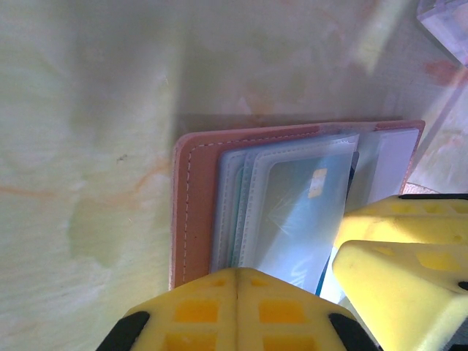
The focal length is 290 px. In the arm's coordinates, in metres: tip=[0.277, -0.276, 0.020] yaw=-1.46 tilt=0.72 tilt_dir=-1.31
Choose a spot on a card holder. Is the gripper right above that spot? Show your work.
Card holder: at (191, 212)
Spot straight below the gripper: (237, 265)
Offset right in the image ≈ -0.015 m
Offset up in the image ≈ 0.025 m
Image right, in the arm's axes = (cos(yaw), sin(yaw)) = (cos(-1.46), sin(-1.46)) = (0.111, -0.994)
Image up, in the arm's axes = (-sin(yaw), cos(yaw)) = (0.994, 0.111)
Move = offset right * image right + offset up * image up = -0.015 * (0.111, -0.994) + 0.025 * (0.994, 0.111) = (0.023, 0.018) m
New position = tip + move = (0.277, -0.276) + (0.023, 0.018) = (0.300, -0.258) m
Distance to move = sqrt(0.023^2 + 0.018^2) = 0.029 m
Lined up (within 0.02 m)? 0.029 >= 0.02, so no
